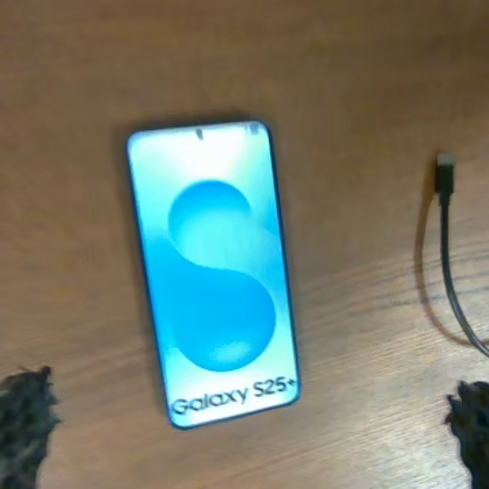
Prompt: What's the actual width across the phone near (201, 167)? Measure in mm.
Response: 74 millimeters, roughly.

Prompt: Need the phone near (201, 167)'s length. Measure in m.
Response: It's 0.157 meters long.

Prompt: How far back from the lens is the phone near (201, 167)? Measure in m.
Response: Estimated at 0.225 meters.

